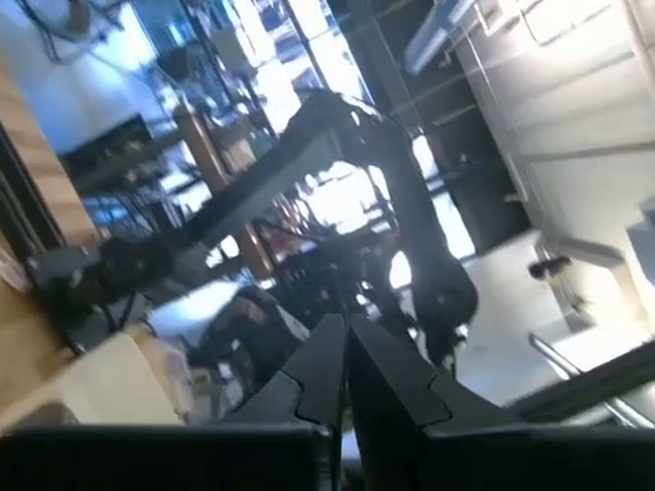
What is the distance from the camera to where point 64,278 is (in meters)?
0.507

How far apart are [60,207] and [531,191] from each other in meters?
4.590

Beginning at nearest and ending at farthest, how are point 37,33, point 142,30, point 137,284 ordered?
point 137,284
point 37,33
point 142,30

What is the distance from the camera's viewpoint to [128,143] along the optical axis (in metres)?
2.240

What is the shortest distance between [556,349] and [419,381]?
15.126 feet

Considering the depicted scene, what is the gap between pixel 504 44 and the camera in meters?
3.764

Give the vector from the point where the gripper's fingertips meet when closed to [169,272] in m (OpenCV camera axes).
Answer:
(-0.180, 0.009, 0.370)

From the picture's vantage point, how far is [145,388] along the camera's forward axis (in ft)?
1.555

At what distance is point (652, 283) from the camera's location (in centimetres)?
279.6

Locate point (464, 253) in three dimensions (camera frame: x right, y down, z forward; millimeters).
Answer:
(1453, 81, 4755)

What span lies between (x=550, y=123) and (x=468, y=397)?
13.735ft

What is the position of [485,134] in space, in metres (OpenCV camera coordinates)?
(1.593, -1.127, 4.541)

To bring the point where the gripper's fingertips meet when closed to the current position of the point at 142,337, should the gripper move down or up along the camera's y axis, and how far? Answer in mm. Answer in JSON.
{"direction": "down", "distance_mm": 121}

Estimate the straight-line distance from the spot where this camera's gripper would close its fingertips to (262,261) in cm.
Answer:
177.2

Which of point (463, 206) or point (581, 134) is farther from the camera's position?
point (463, 206)

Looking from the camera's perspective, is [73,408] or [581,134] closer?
[73,408]

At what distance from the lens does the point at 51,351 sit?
0.473 meters

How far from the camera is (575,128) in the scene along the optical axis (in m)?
3.468

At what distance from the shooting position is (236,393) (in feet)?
7.789

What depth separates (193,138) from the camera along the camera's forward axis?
1.717m

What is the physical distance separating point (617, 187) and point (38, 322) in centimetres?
380.0

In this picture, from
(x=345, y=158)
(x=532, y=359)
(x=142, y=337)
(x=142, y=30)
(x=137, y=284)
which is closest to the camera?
(x=137, y=284)

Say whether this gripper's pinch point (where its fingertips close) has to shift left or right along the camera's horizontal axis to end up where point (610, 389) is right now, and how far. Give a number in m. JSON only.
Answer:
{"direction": "right", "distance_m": 0.313}

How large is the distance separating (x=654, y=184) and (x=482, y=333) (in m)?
2.115

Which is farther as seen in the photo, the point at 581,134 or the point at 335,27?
the point at 335,27

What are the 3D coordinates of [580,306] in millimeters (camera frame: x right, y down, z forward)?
(2454, 591, 4352)

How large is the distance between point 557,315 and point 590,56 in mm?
2504
